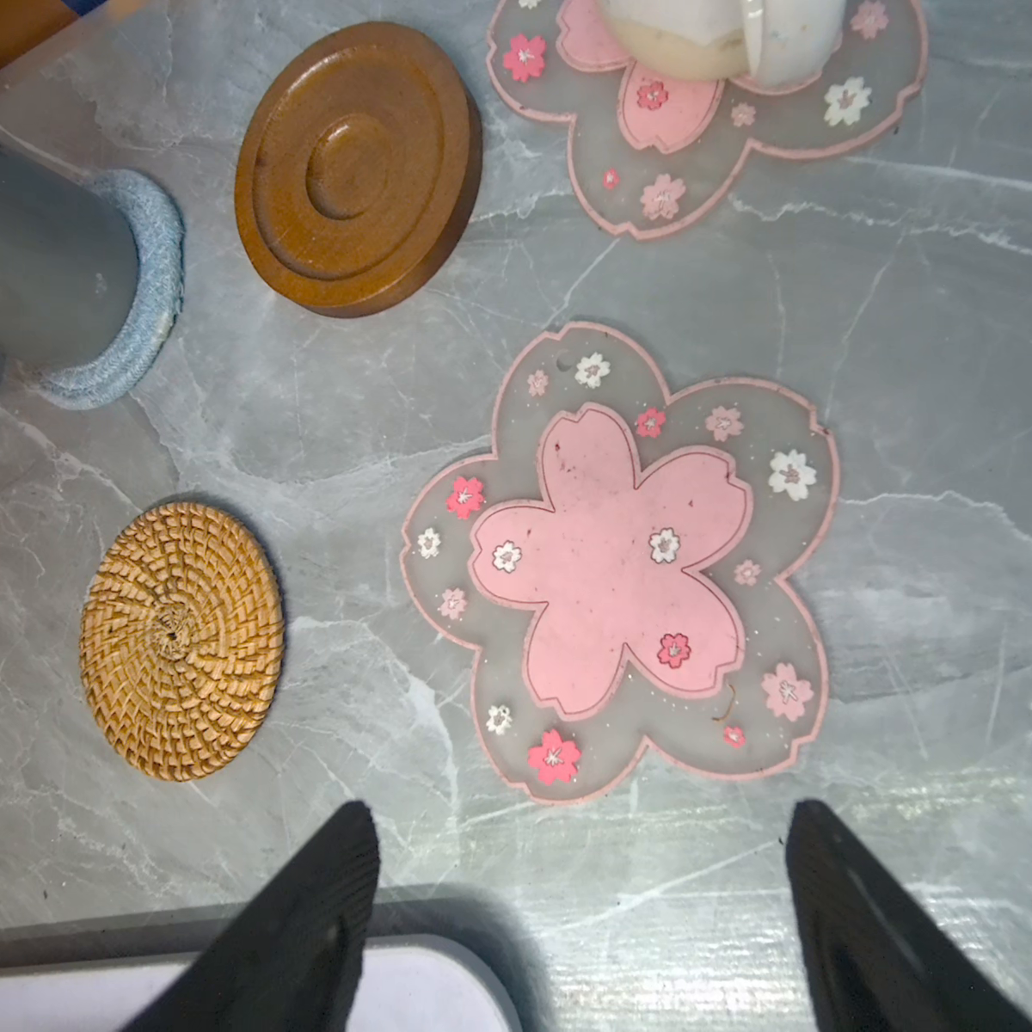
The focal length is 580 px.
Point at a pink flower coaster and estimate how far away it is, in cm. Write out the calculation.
Pixel: (609, 549)
Opposite edges: (404, 554), (790, 574)
Size in the image = sqrt((790 - 404)**2 + (574 - 554)**2) = 387 px
True size ~ 13.9 cm
Distance from the camera = focal length * true size / size in the image = 580 * 13.9 / 387 = 20.8 cm
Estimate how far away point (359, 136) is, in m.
0.235
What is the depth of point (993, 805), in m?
0.165
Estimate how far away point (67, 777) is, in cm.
26.2
